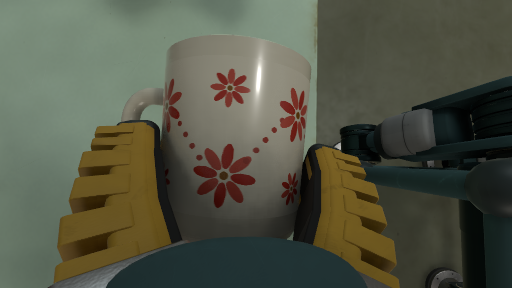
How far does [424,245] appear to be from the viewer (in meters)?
0.61

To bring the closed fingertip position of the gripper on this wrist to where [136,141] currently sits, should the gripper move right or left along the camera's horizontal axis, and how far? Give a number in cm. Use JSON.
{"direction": "left", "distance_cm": 3.7}

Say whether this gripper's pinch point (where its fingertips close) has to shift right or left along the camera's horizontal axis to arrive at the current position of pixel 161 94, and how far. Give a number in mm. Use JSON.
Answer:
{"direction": "left", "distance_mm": 44}

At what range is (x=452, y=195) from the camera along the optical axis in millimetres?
160

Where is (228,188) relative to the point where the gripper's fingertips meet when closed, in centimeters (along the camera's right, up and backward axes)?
(-0.1, -0.6, 2.6)

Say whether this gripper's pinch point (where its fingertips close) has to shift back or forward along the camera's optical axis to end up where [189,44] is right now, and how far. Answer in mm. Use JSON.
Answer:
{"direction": "back", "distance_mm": 20}

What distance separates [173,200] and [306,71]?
84 mm

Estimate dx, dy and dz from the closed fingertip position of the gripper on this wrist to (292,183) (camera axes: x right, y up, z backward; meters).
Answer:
(0.027, -0.006, 0.011)

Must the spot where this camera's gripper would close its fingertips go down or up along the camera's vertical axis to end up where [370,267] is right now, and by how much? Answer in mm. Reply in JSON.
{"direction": "down", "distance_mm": 22}

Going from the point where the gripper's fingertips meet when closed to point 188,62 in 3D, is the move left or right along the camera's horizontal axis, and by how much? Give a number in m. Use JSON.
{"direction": "left", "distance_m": 0.018}

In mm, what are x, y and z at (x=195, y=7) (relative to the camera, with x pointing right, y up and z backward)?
(-74, 166, -284)

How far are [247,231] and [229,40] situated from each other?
7.6cm

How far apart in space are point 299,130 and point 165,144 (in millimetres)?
61

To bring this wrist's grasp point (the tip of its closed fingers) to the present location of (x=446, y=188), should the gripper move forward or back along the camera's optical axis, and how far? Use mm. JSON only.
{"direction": "forward", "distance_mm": 45}

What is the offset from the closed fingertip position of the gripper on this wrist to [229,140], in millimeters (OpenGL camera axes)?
(0, 13, 26)

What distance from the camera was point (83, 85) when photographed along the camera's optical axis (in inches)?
10.73

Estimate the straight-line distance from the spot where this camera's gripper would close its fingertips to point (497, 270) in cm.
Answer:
15.3

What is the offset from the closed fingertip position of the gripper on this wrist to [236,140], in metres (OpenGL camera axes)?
(0.003, 0.013, 0.025)

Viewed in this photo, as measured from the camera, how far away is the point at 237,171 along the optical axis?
92 millimetres

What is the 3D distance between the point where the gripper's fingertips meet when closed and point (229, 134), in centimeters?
3.0
